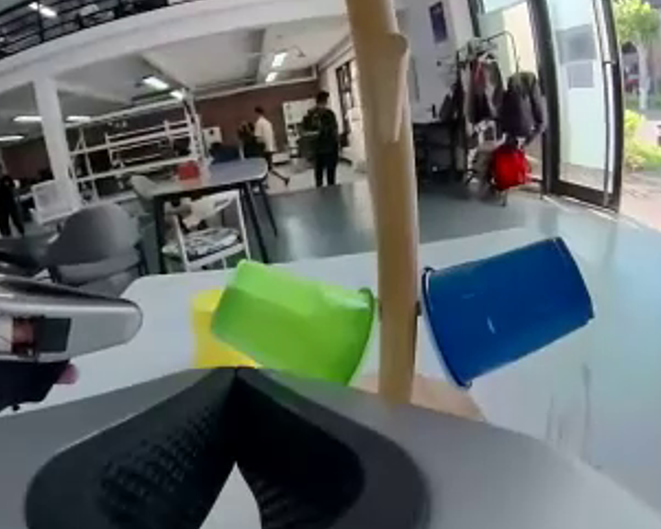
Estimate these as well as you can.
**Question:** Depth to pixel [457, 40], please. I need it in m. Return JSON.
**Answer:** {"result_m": 3.295}

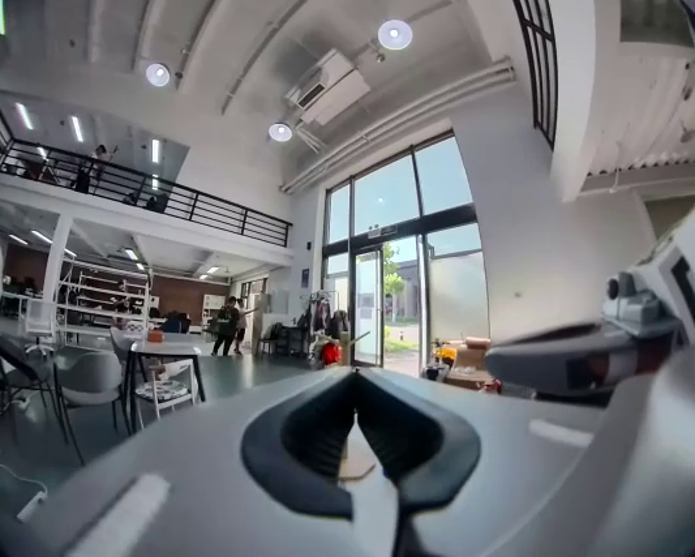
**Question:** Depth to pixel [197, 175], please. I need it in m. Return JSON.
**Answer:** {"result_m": 3.780}

